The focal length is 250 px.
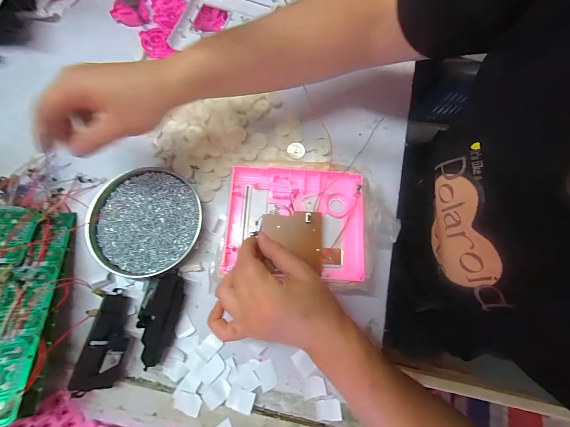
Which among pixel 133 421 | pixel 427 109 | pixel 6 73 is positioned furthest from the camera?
pixel 427 109

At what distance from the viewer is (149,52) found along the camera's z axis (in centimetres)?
38.5

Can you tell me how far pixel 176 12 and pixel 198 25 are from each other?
0.037 m

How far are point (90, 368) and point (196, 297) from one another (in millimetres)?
119

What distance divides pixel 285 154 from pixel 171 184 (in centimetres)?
15.8

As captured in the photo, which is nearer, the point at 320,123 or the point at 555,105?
the point at 555,105

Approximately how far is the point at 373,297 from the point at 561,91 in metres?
0.275

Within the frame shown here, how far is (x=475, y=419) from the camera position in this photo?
71.7cm

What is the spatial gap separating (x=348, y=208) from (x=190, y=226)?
204 mm

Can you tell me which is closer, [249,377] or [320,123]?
[249,377]

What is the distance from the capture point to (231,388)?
0.290 meters

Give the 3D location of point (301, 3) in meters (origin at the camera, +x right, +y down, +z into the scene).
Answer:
(0.016, -0.204, 0.246)

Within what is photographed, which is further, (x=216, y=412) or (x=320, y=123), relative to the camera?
(x=320, y=123)

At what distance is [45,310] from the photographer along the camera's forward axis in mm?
263

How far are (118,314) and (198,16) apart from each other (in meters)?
0.441

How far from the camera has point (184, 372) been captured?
0.959ft

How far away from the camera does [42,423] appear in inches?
10.12

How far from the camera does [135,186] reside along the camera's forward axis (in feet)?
1.081

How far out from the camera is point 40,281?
0.905ft

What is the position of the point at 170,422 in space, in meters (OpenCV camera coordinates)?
(-0.125, 0.229, 0.277)

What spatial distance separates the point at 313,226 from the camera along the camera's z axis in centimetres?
30.6

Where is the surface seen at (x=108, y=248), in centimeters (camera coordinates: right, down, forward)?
(-21.6, 4.3, 31.1)

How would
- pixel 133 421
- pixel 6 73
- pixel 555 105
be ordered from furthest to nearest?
pixel 6 73, pixel 133 421, pixel 555 105
